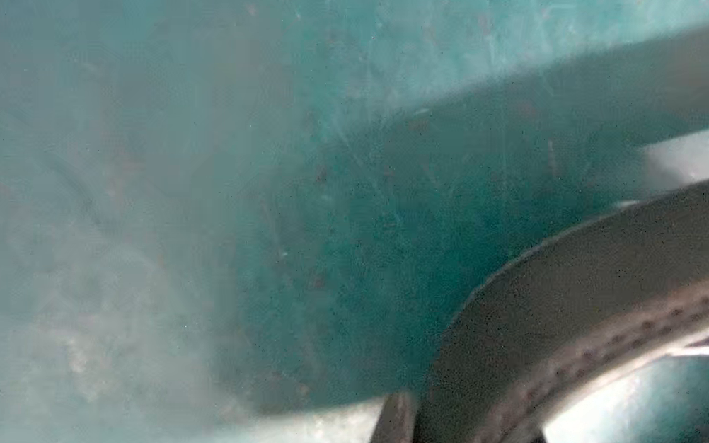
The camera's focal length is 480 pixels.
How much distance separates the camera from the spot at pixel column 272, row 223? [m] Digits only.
0.100
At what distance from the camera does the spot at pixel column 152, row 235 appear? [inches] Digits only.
4.0
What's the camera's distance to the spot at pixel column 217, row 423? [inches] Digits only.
4.5
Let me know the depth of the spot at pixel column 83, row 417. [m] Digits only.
0.113
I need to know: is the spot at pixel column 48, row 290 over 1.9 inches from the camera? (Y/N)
Y
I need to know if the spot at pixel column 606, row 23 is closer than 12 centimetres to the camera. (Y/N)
Y
